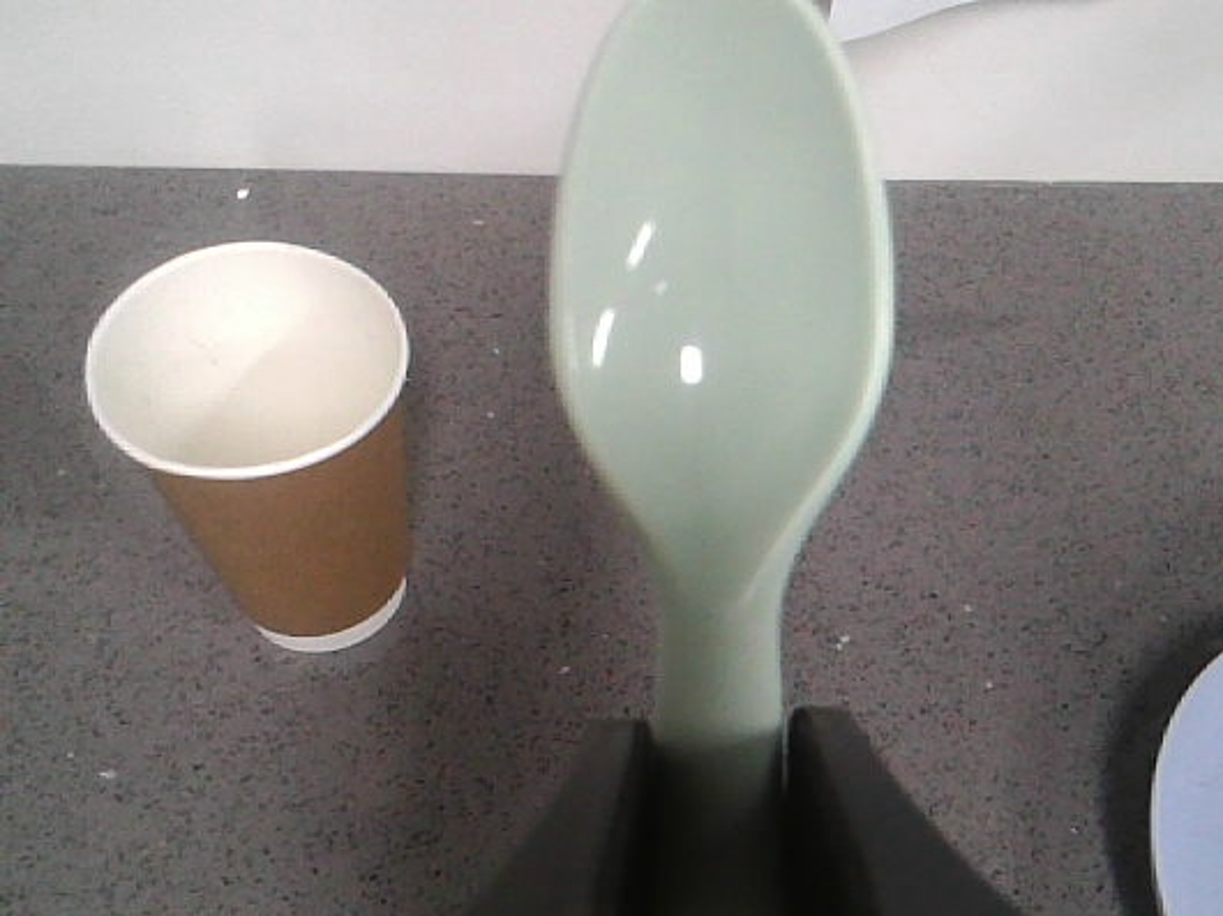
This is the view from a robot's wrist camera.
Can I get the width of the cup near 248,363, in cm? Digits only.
8.2
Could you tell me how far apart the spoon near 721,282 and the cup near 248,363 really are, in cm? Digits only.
29.7
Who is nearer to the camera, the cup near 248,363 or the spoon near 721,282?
spoon
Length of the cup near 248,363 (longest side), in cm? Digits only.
12.8
